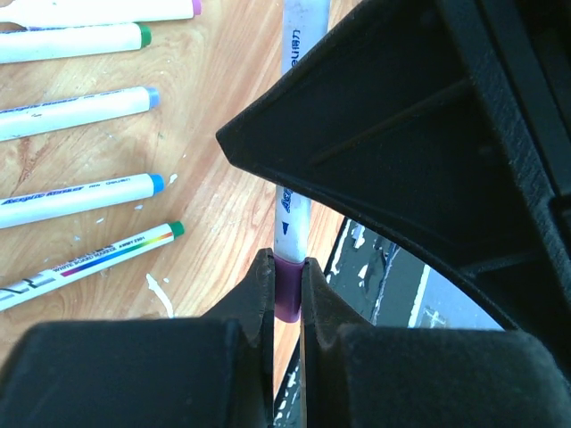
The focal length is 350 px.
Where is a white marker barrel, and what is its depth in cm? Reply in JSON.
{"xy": [20, 46], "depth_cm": 15.9}
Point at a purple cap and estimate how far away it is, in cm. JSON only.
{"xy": [288, 272], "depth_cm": 11.8}
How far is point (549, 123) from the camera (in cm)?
5.7
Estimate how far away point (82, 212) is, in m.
0.181
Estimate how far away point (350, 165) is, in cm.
9.4
